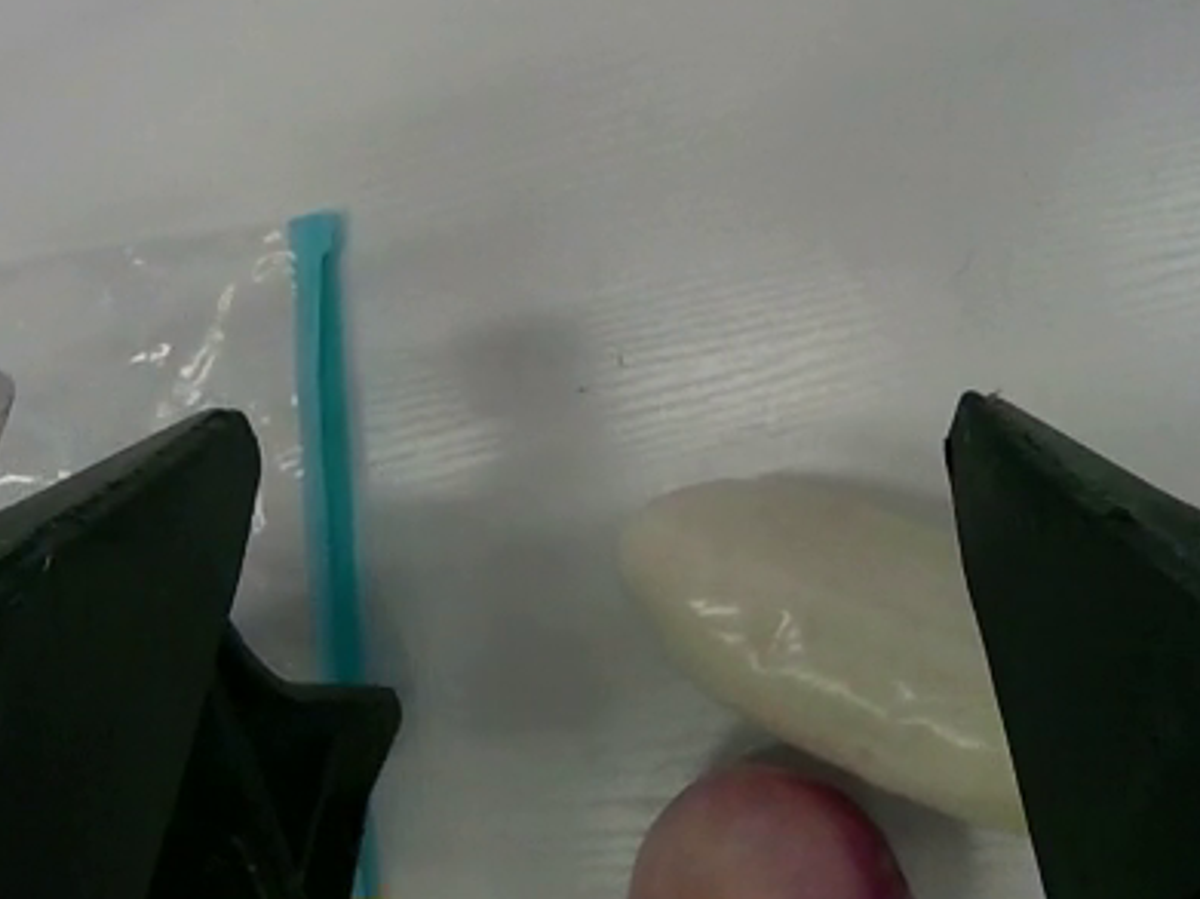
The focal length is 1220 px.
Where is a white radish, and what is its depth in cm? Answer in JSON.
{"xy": [802, 599], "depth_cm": 26.2}
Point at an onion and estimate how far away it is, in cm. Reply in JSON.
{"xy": [768, 891], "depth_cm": 24.9}
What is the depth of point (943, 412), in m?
0.30
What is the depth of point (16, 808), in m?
0.09
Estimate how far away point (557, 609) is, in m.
0.33
